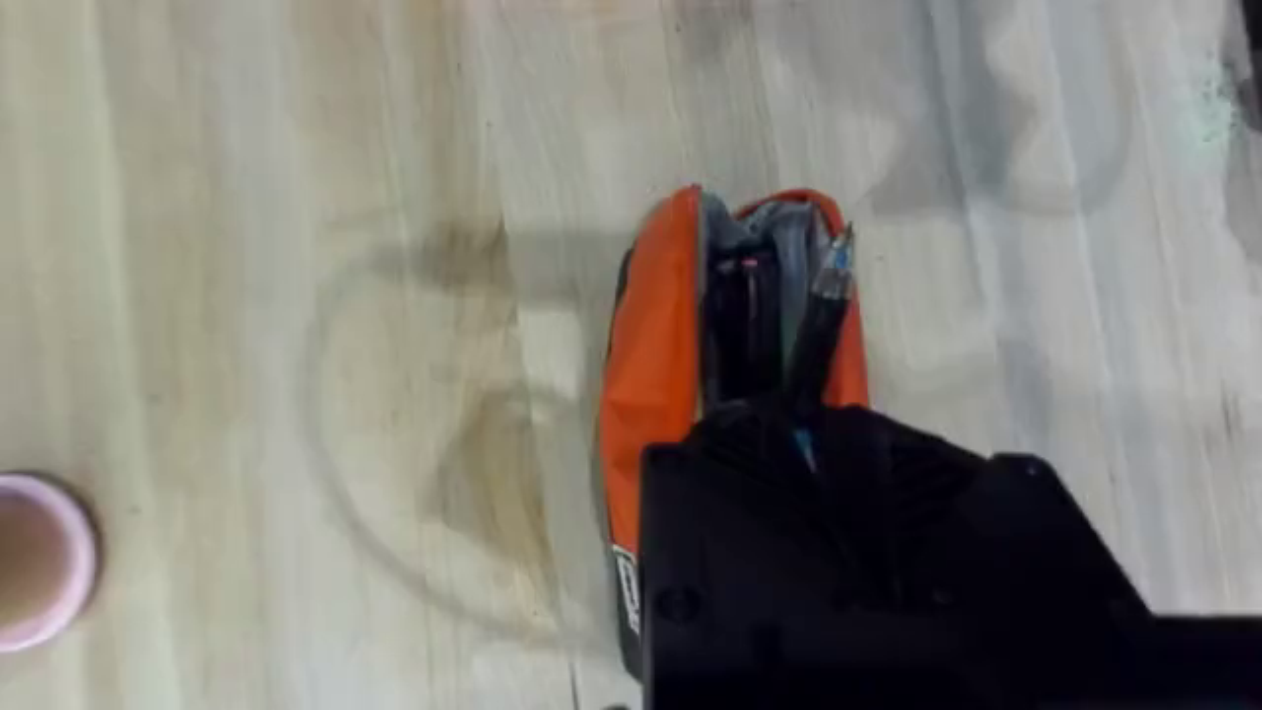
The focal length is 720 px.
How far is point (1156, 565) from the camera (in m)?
0.35
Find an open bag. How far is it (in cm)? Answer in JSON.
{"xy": [661, 403], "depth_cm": 26.5}
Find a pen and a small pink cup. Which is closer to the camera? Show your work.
Pen: at (823, 312), depth ≈ 19.0 cm
Small pink cup: at (30, 563), depth ≈ 32.0 cm
Depths: 19.0 < 32.0
Closer to the camera: pen
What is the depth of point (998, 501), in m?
0.15
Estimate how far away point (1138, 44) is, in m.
0.36
